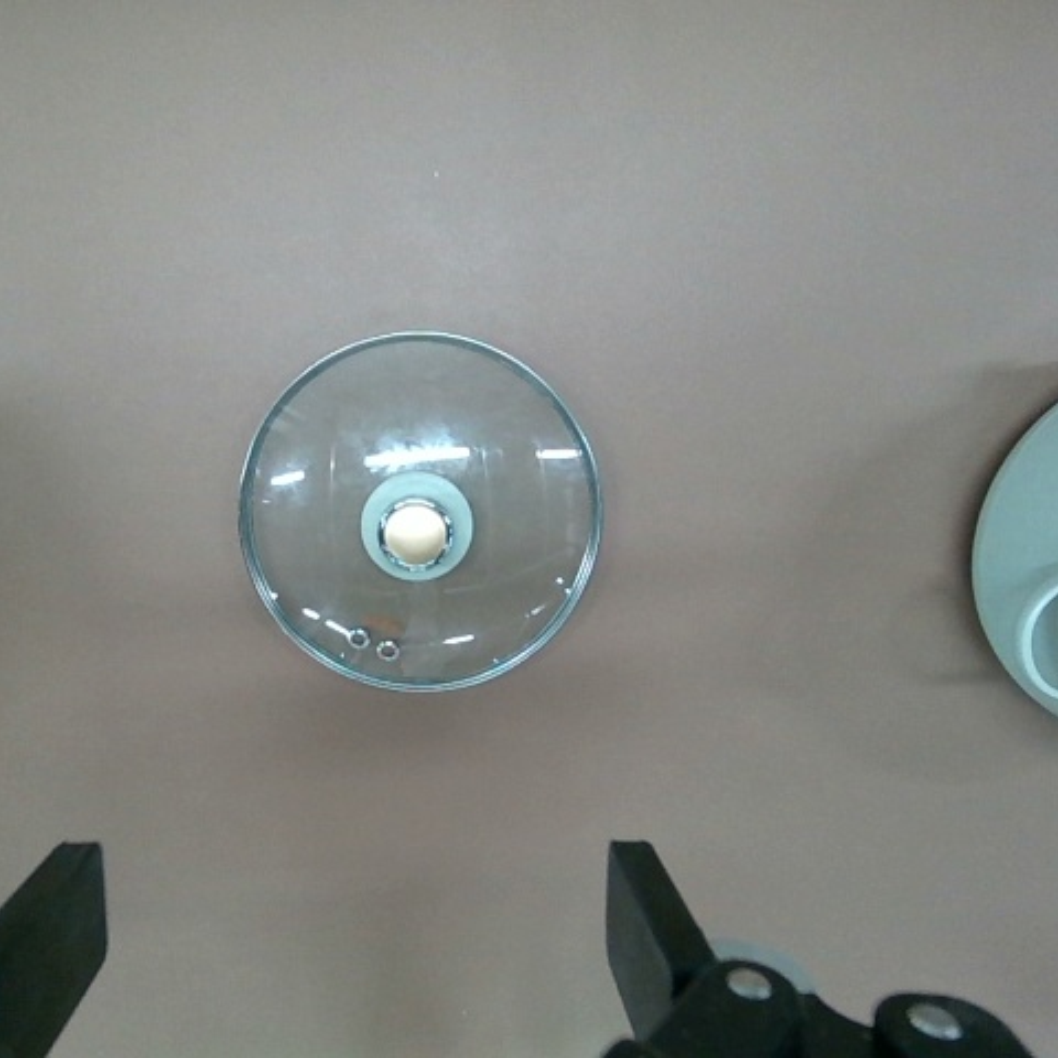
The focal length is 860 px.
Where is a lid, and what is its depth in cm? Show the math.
Pixel: (422, 494)
Edges: (241, 511), (600, 511)
Size in pixels = 600 - 241 = 359 px
Physical size ≈ 23.5 cm
Distance = focal length × physical size / size in pixels = 860 × 23.5 / 359 = 56.3 cm
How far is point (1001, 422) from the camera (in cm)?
54.0
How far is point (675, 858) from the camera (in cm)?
59.6
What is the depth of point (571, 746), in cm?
58.6
